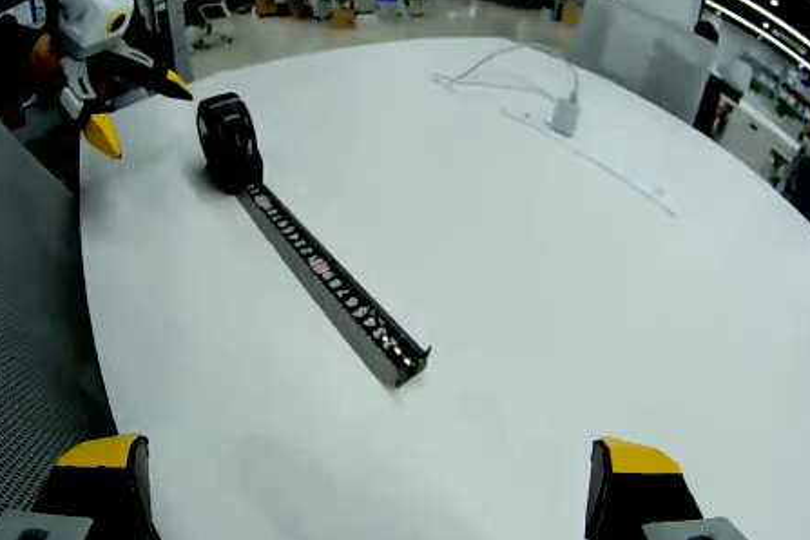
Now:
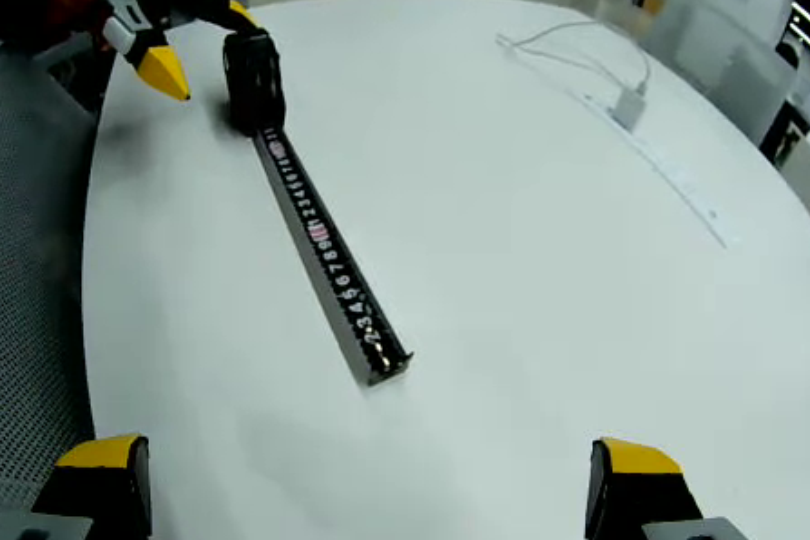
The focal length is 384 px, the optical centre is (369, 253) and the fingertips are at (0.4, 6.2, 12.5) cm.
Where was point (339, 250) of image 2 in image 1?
[342, 278]
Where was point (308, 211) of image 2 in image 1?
[306, 249]
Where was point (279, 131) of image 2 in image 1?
[261, 185]
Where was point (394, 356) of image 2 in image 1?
[414, 356]
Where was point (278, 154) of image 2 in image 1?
[265, 206]
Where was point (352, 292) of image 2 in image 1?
[363, 310]
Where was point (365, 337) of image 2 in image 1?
[383, 345]
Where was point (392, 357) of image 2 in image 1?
[412, 357]
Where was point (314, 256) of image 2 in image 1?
[321, 286]
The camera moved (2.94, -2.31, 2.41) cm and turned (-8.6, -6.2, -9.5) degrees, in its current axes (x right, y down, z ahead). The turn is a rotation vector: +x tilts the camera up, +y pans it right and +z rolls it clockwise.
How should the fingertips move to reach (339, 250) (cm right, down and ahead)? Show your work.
Match in image 1: (342, 278)
Lens distortion: small
Corrected for the turn = (342, 278) rotated by (8.6, 6.2, 9.5) degrees = (385, 219)
Shift in x = 385 - 339 = 46 px
Pixels from centre = 385 - 369 = 16 px
Depth = (focal length * move right - pixels from centre * move ahead) / shift = (384 * 2.94 - 16 * 2.41) / 46 = (1128.96 - 38.56) / 46 = 1090.4 / 46 = 23.7 cm
Right of the camera = (x - centre x) * depth / focal length = (339 - 369) * 23.7 / 384 = -1.9 cm
Down from the camera = (y - centre y) * depth / focal length = (250 - 253) * 23.7 / 384 = -0.2 cm
Offset = (right, down, depth) - fingertips = (-1.9, -0.2, 23.7) - (0.4, 6.2, 12.5) = (-2.3, -6.4, 11.2) cm
Between the fingers? no
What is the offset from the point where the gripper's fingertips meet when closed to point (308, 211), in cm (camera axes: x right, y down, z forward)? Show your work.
Match in image 1: (306, 249)
Lens distortion: small
Corrected for the turn = (306, 249) rotated by (8.6, 6.2, 9.5) degrees = (354, 184)
Shift in x = 354 - 308 = 46 px
Pixels from centre = 354 - 369 = -15 px
Depth = (focal length * move right - pixels from centre * move ahead) / shift = (384 * 2.94 - (-15) * 2.41) / 46 = (1128.96 - (-36.15)) / 46 = 1165.11 / 46 = 25.3 cm
Right of the camera = (x - centre x) * depth / focal length = (308 - 369) * 25.3 / 384 = -4.0 cm
Down from the camera = (y - centre y) * depth / focal length = (211 - 253) * 25.3 / 384 = -2.8 cm
Offset = (right, down, depth) - fingertips = (-4.0, -2.8, 25.3) - (0.4, 6.2, 12.5) = (-4.4, -9.0, 12.8) cm
Between the fingers? no
